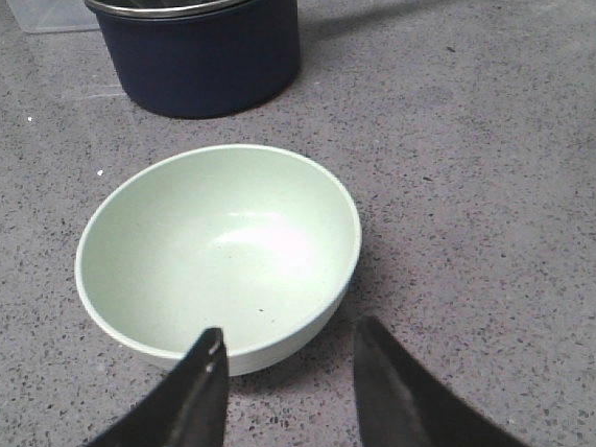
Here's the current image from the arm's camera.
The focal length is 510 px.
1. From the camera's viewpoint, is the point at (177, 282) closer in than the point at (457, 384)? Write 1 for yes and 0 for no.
0
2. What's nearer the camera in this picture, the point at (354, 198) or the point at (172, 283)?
The point at (172, 283).
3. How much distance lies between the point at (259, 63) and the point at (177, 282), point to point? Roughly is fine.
19cm.
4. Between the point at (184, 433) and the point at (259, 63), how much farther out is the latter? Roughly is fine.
32cm.
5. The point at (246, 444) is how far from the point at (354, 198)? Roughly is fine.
17cm.
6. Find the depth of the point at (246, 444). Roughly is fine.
23cm.
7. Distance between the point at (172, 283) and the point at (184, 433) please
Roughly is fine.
23cm.
